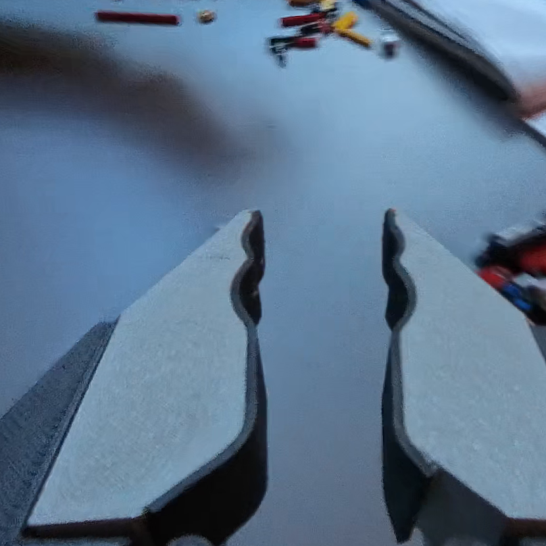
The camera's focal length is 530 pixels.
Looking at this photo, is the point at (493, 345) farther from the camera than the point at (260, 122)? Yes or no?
No.
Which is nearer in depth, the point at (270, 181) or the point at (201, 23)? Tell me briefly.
the point at (270, 181)
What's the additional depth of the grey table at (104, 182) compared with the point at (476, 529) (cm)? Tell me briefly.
Roughly 24.7 cm.
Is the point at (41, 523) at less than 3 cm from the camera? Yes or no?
No.
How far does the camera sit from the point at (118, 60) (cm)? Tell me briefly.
It's about 37.4 cm away.
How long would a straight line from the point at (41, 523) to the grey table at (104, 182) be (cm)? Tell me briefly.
Close to 26.5 cm.
